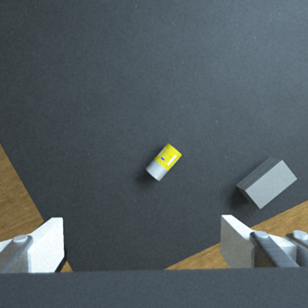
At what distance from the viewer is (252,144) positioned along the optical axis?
41.8cm

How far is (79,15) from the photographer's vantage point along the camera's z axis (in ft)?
1.240

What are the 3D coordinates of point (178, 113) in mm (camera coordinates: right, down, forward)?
(45, -73, 405)

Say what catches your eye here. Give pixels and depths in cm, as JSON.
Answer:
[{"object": "block", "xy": [266, 181], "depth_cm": 38.7}, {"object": "battery", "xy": [163, 161], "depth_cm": 37.9}]

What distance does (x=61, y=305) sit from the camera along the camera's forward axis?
1.07 inches

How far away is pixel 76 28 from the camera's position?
380mm

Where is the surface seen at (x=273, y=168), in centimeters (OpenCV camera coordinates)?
(20.6, 2.5, 38.5)

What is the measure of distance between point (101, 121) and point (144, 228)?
0.719 feet

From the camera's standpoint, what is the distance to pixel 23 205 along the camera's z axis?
49.12 inches

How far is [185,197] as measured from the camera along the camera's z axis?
42.2cm

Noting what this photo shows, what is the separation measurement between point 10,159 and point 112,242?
0.243 m

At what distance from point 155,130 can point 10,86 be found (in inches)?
10.56

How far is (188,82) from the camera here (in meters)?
0.400

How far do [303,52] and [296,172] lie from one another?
8.65 inches

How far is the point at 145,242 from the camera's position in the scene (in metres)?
0.427
